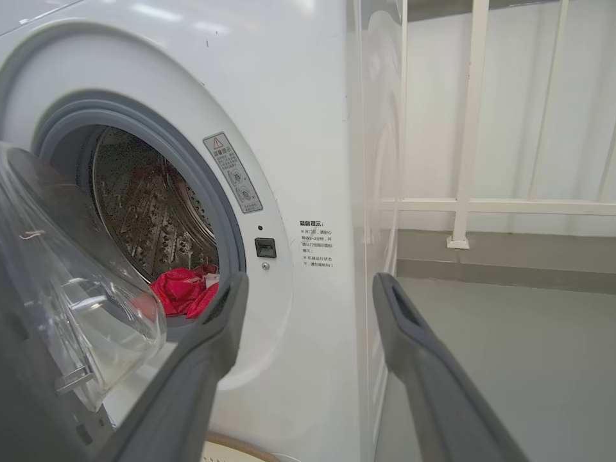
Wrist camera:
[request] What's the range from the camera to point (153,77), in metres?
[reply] Roughly 0.281 metres.
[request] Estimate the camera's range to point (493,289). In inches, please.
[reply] Roughly 36.3 inches.
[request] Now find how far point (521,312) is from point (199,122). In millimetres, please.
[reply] Roughly 907 millimetres.
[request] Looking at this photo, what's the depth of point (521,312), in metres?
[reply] Roughly 0.825 metres.
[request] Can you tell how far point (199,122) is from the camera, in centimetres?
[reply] Roughly 28.9 centimetres.
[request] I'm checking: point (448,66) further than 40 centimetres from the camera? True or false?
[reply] True.
